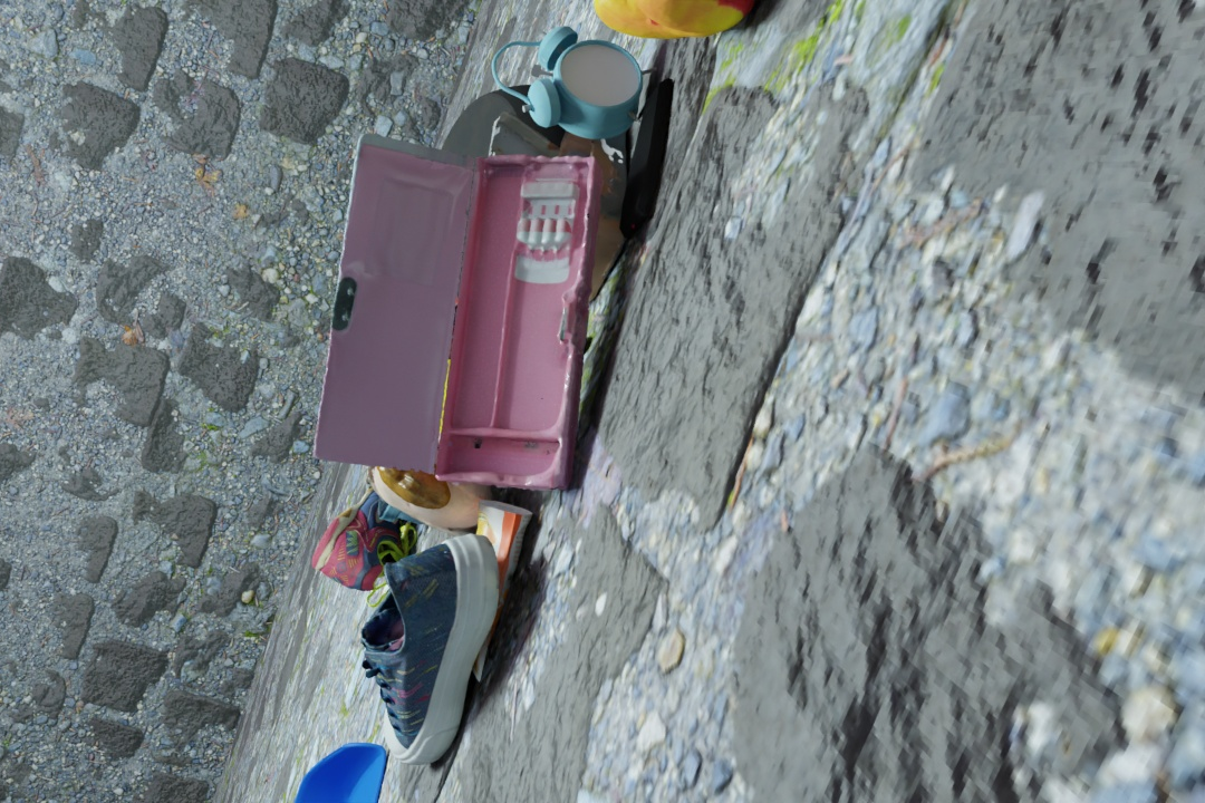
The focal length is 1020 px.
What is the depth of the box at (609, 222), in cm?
81.0
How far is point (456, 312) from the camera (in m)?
0.669
